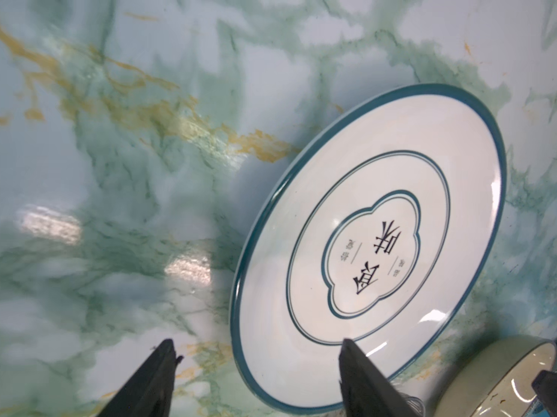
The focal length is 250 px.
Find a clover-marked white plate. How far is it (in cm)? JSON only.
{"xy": [369, 244], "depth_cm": 14.3}
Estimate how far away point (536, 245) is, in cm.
24.5
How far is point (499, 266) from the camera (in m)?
0.228
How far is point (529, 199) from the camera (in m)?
0.208
